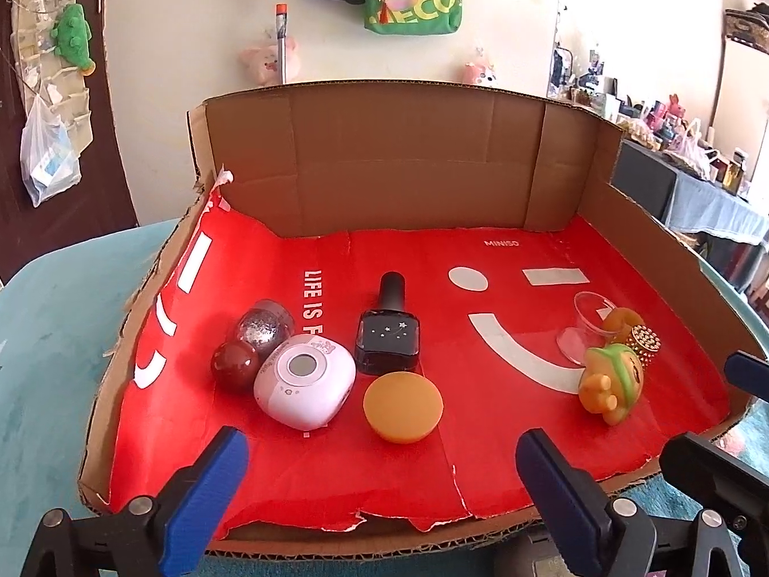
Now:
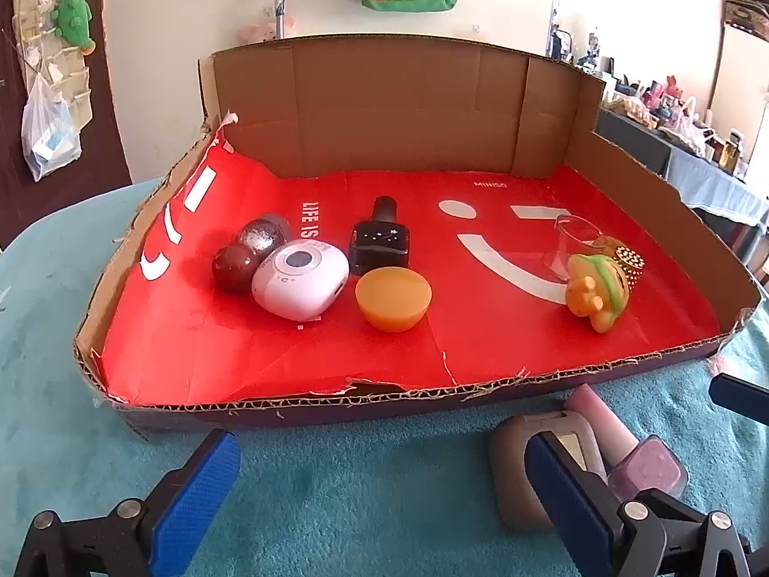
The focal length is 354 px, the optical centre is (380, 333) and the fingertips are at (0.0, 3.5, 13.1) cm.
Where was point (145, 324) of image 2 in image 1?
[145, 439]
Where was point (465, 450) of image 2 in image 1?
[470, 564]
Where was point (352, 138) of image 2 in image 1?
[356, 196]
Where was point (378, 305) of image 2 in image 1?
[387, 424]
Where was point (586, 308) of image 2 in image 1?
[599, 407]
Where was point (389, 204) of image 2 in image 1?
[396, 281]
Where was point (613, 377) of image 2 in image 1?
[622, 483]
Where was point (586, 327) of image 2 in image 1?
[598, 421]
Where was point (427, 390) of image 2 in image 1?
[438, 541]
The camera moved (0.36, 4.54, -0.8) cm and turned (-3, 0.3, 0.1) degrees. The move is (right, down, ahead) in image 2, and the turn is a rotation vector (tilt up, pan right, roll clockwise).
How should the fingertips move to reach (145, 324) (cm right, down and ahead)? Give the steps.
In image 1: (145, 439)
Lens distortion: too large to triangulate
Estimated depth ≈ 13.7 cm
Right of the camera ≈ -10.8 cm
Down from the camera ≈ -0.4 cm
From the fingertips = (right, down, depth) − fingertips = (-10.8, -0.4, 13.7) − (0.0, 3.5, 13.1) = (-10.8, -3.9, 0.6) cm
If I closed now, would that point be between the fingertips? no
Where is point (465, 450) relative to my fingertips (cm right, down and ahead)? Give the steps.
In image 1: (470, 564)
Lens distortion: too large to triangulate
Estimated depth ≈ 14.2 cm
Right of the camera ≈ 3.6 cm
Down from the camera ≈ 5.0 cm
From the fingertips = (right, down, depth) − fingertips = (3.6, 5.0, 14.2) − (0.0, 3.5, 13.1) = (3.6, 1.5, 1.1) cm
If I closed now, would that point be between the fingertips? maybe
